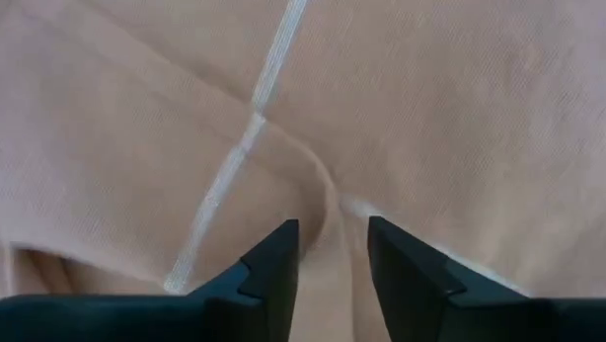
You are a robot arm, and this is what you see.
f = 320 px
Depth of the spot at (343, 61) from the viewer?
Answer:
Approx. 13.5 centimeters
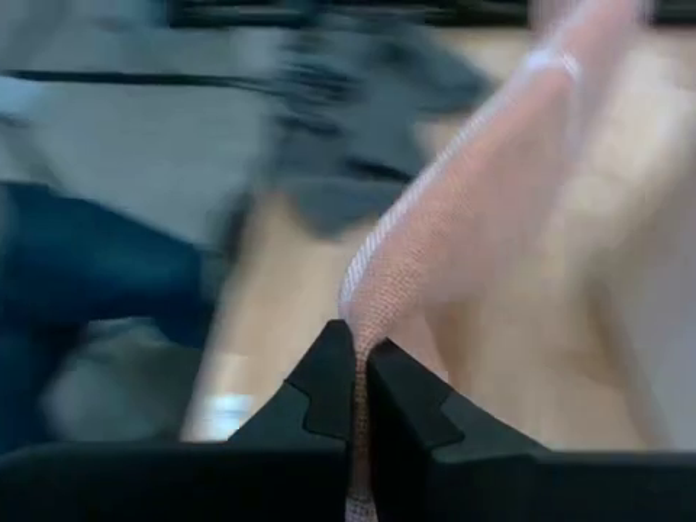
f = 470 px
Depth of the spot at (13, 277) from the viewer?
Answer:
Approx. 75.7 centimeters
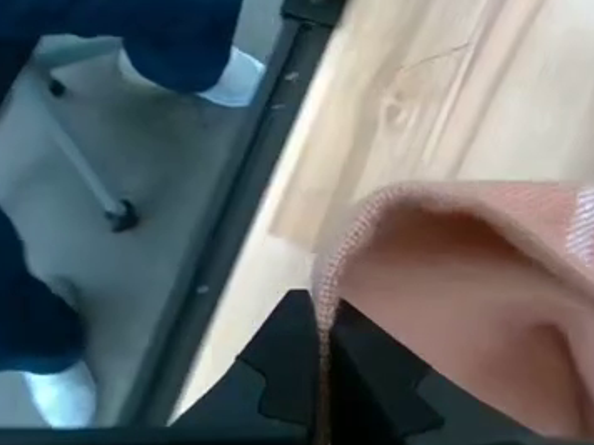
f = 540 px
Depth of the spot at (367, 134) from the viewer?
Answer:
Approx. 20.7 centimeters
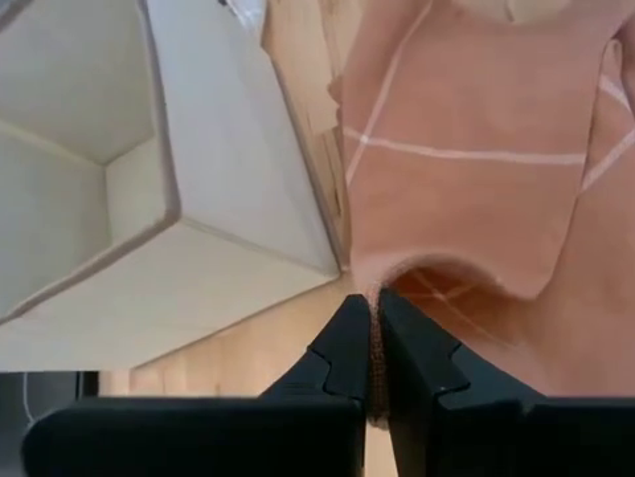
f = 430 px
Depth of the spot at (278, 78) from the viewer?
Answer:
Approx. 49.1 centimeters
